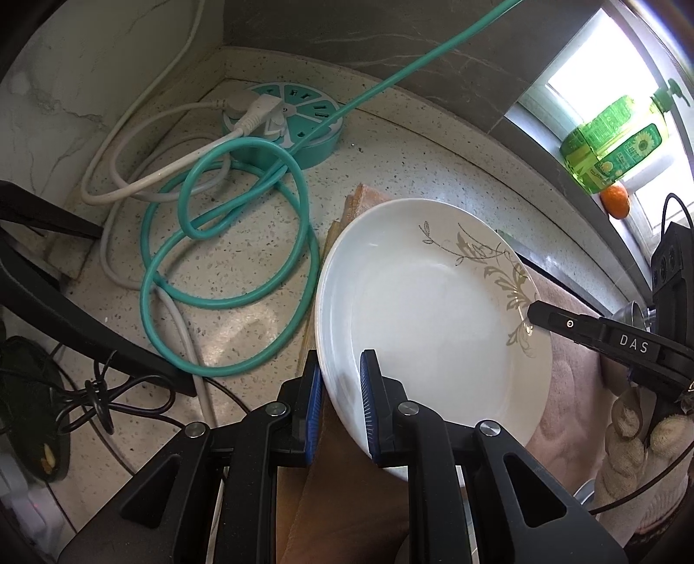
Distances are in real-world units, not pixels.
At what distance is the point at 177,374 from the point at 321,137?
21.2cm

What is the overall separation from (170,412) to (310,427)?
0.134 meters

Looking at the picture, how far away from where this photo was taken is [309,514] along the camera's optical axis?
11.2 centimetres

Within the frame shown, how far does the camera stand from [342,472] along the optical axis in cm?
12.5

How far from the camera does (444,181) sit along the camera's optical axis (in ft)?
0.884

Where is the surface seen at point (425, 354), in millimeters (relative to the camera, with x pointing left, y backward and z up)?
(-52, -156, -41)

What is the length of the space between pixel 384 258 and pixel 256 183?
114 mm

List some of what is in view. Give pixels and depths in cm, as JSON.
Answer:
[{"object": "desk", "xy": [236, 329], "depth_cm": 17.0}, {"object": "teal round power strip", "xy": [282, 121], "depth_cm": 18.1}]

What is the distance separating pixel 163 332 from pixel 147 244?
2.81 inches

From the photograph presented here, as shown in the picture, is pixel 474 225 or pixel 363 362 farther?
pixel 474 225

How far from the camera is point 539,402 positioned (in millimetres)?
138

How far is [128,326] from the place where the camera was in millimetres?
148

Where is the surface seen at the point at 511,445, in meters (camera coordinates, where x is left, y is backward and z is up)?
(-0.048, -0.054, -0.045)

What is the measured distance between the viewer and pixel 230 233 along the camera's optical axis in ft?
0.619

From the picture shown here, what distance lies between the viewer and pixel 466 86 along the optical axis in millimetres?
211

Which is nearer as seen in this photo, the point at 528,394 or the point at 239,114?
the point at 528,394

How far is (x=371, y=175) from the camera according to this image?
0.793ft
